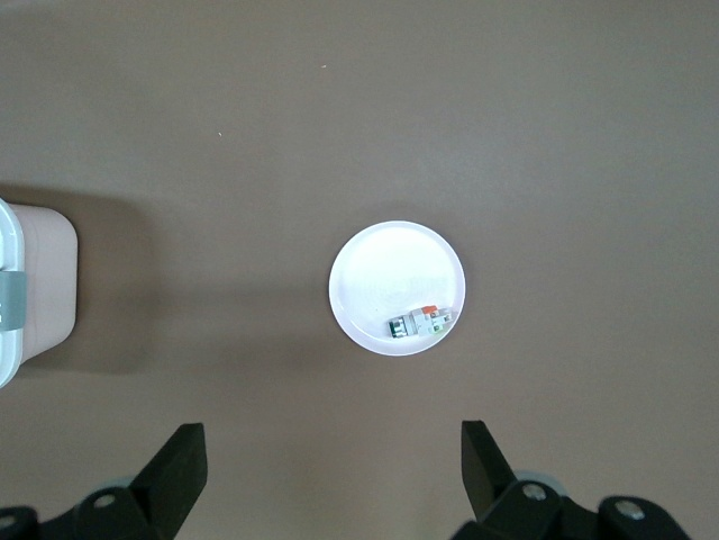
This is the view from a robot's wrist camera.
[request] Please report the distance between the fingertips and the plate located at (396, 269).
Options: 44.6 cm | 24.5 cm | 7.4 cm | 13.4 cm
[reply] 44.6 cm
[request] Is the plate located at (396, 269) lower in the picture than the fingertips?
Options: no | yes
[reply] no
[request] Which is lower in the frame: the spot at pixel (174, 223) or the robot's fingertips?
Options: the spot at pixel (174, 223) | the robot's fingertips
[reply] the robot's fingertips
